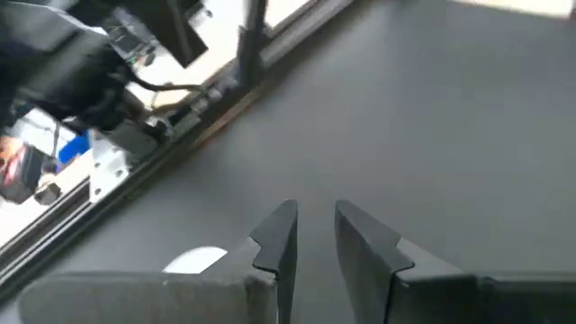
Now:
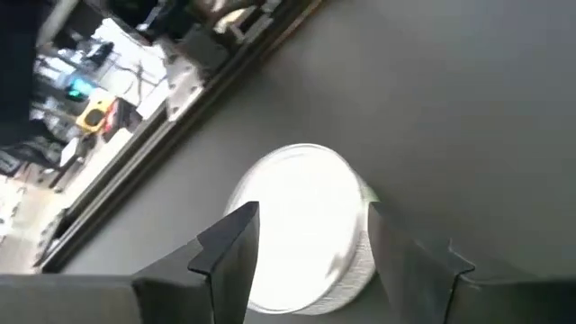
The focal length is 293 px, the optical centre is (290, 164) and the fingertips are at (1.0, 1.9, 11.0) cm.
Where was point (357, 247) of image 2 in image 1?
out of view
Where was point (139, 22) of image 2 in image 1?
[68, 115]
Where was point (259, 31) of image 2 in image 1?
[187, 128]
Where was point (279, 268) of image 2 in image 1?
out of view
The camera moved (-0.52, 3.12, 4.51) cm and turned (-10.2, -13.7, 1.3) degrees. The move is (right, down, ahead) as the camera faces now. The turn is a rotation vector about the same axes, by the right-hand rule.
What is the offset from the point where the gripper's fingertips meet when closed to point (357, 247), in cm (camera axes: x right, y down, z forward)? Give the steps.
Same point in image 1: out of view, so can't triangulate
Estimated depth ≈ 12.3 cm
Right of the camera = (x − centre x) × depth / focal length = (357 − 290) × 12.3 / 293 = 2.8 cm
Down from the camera = (y − centre y) × depth / focal length = (247 − 164) × 12.3 / 293 = 3.5 cm
Offset = (right, down, depth) − fingertips = (2.8, 3.5, 12.3) − (1.0, 1.9, 11.0) = (1.8, 1.6, 1.3) cm
Between the fingers? no
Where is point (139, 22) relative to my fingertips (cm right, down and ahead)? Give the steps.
Same point in image 1: (68, 115)
Lens distortion: small
Without the rotation = (68, 115) rotated by (10.2, 13.7, -1.3) degrees = (155, 74)
Shift in y = 74 − 22 = 52 px
Pixels from centre = 74 − 164 = -90 px
Depth = (focal length × move down − pixels from centre × move ahead) / shift = (293 × 3.12 − (-90) × 4.51) / 52 = (914.16 − (-405.9)) / 52 = 1320.06 / 52 = 25.4 cm
Right of the camera ≈ -13.3 cm
Down from the camera ≈ -12.5 cm
Offset = (right, down, depth) − fingertips = (-13.3, -12.5, 25.4) − (1.0, 1.9, 11.0) = (-14.3, -14.4, 14.4) cm
Between the fingers? no
